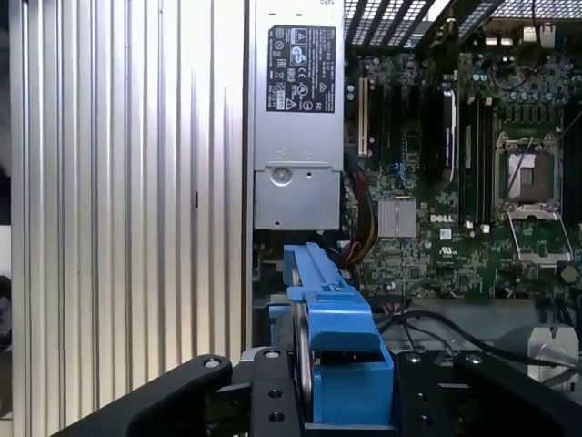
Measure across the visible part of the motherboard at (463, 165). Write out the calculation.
True span ≈ 28.5 cm
Endpoints: (463, 51), (463, 297)
Apparent span = 297 − 51 = 246 px
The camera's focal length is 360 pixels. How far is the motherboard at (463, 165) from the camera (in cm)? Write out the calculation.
Depth = focal length × true span / apparent span = 360 × 28.5 / 246 = 41.7 cm
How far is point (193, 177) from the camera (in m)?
0.43
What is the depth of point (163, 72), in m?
0.43
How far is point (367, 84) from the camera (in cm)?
39.9
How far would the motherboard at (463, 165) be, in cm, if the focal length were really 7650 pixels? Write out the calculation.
Depth = focal length × true span / apparent span = 7650 × 28.5 / 246 = 886.3 cm
